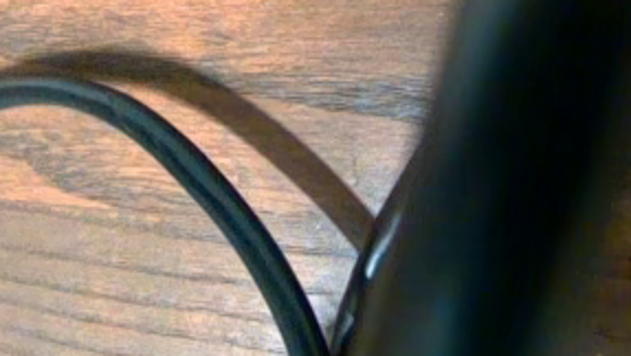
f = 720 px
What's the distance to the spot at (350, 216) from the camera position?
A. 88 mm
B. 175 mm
A. 88 mm
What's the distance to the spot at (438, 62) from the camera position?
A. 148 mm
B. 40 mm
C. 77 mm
C. 77 mm
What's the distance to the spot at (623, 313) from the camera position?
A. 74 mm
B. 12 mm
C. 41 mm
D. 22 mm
A. 74 mm
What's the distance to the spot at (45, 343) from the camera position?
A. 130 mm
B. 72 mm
A. 130 mm
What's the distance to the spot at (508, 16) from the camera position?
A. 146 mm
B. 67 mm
B. 67 mm
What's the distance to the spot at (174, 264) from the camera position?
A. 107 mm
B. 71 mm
A. 107 mm
